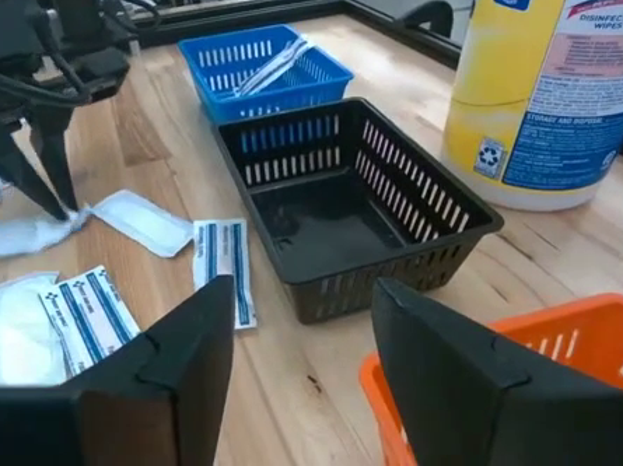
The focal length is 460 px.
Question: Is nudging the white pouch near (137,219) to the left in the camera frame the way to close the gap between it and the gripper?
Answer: no

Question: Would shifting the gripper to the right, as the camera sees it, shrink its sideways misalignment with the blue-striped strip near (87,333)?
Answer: no

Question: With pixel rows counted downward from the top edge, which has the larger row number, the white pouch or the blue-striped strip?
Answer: the blue-striped strip

